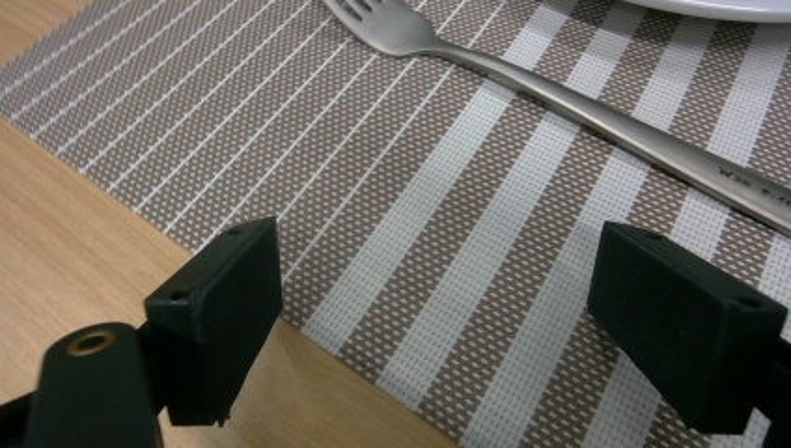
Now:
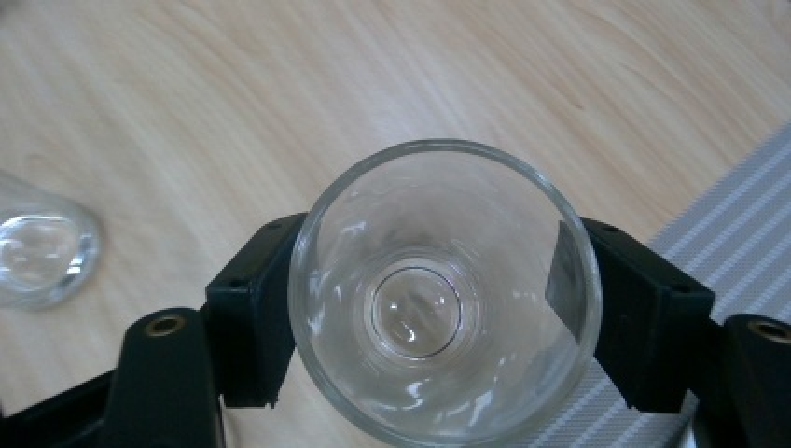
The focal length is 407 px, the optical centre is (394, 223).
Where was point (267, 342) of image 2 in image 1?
on the gripper
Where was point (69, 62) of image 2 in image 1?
out of view
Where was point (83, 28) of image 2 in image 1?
out of view
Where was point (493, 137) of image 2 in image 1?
out of view
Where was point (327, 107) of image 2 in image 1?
out of view
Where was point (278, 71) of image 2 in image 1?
out of view
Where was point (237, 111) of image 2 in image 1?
out of view
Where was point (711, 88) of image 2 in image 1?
out of view
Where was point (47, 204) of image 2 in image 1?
out of view
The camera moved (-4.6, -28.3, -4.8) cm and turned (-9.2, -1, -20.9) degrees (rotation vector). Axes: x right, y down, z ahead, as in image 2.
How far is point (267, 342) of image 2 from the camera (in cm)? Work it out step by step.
Match in image 1: it moves with the camera, so can't triangulate
Depth ≈ 7.5 cm
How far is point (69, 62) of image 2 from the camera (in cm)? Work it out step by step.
Match in image 1: out of view, so can't triangulate
Depth ≈ 24.3 cm
